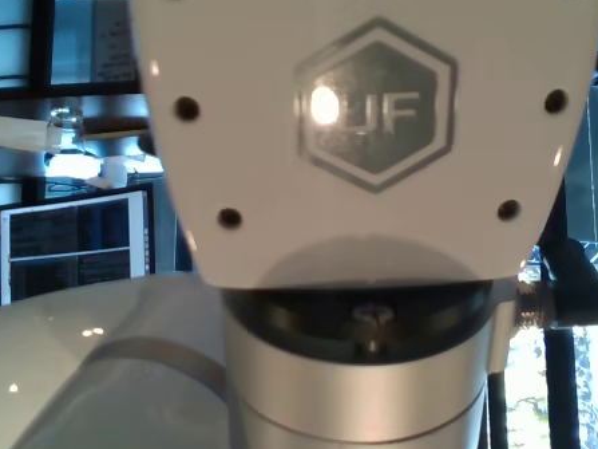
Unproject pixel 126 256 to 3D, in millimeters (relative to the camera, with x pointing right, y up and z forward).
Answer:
(-439, -82, 2097)

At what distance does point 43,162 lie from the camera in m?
2.10

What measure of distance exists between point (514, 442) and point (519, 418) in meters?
0.07

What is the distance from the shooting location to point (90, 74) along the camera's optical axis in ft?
8.34

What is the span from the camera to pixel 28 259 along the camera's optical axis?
216.2 cm

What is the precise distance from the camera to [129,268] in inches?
82.40

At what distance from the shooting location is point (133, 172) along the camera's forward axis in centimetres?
212.3

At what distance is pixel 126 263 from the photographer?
209.6cm

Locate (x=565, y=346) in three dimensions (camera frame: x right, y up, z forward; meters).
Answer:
(0.728, -0.333, 2.207)

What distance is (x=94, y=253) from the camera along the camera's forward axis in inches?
83.39

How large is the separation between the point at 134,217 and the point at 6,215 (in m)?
0.36

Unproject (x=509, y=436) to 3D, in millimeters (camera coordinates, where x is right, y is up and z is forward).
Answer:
(591, -595, 2273)

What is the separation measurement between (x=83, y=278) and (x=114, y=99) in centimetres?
54.4

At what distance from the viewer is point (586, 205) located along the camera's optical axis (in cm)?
254.4

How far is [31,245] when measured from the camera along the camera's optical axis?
7.090ft
